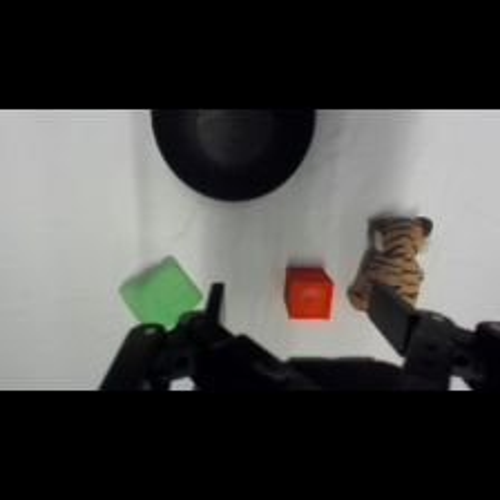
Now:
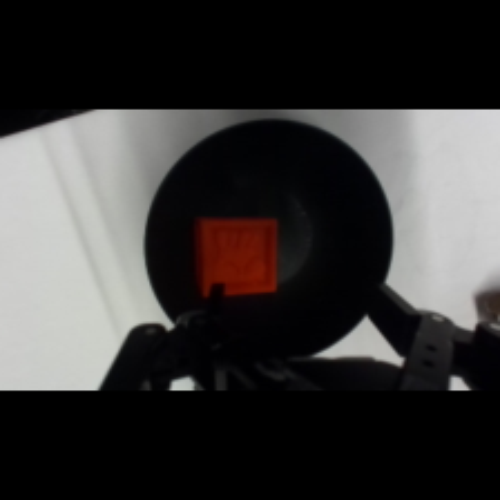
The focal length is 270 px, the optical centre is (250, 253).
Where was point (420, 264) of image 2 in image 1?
[338, 183]
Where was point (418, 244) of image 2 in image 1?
[341, 167]
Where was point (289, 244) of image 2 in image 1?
[252, 136]
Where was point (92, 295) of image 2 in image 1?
[106, 129]
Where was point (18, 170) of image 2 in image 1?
out of view
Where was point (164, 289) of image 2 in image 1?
[158, 126]
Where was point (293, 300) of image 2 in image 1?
[243, 175]
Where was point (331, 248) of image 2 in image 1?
[279, 146]
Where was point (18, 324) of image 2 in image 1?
[49, 133]
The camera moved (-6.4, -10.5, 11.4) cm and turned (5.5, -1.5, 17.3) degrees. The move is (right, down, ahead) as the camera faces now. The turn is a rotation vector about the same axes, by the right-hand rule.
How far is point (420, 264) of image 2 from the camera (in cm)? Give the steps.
Match in image 1: (338, 183)
Lens distortion: small
Without the rotation = (338, 183) rotated by (-5.5, 1.5, -17.3) degrees = (323, 186)
Shift in x = 323 - 420 = -97 px
Pixels from centre = 323 - 250 = 73 px
Depth = (focal length × move right - pixels from centre × move ahead) / shift = (270 × (-6.4) - 73 × 11.4) / (-97) = (-1728 - 832.2) / (-97) = -2560.2 / (-97) = 26.4 cm
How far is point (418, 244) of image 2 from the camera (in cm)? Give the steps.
Match in image 1: (341, 167)
Lens distortion: small
Without the rotation = (341, 167) rotated by (-5.5, 1.5, -17.3) degrees = (321, 170)
Shift in x = 321 - 418 = -97 px
Pixels from centre = 321 - 250 = 71 px
Depth = (focal length × move right - pixels from centre × move ahead) / shift = (270 × (-6.4) - 71 × 11.4) / (-97) = (-1728 - 809.4) / (-97) = -2537.4 / (-97) = 26.2 cm
